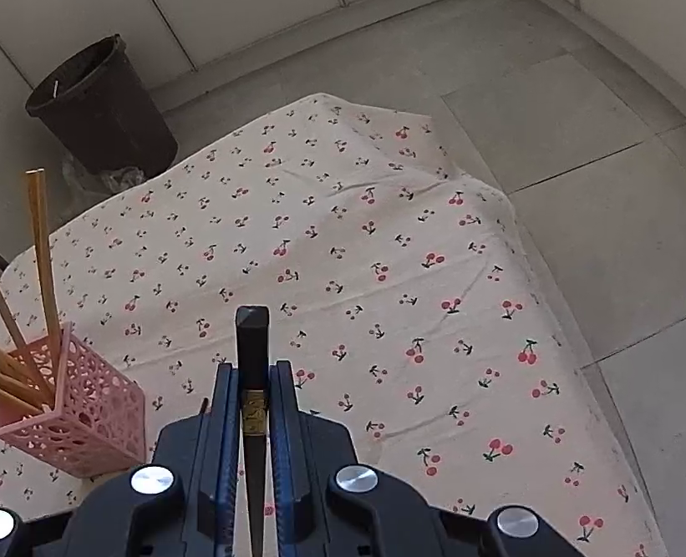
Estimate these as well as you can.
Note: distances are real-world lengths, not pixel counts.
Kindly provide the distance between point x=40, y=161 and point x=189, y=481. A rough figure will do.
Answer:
Approximately 121 cm
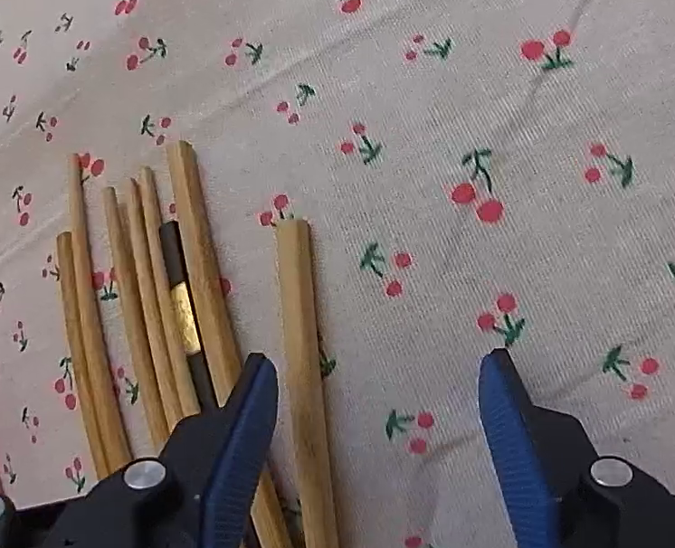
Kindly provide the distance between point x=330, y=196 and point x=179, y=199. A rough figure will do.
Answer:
Approximately 5 cm
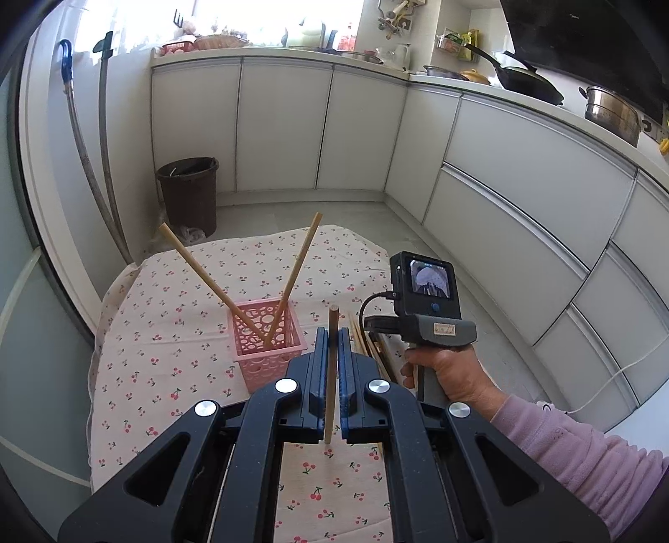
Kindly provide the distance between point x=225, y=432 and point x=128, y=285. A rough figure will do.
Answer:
Approximately 51 cm
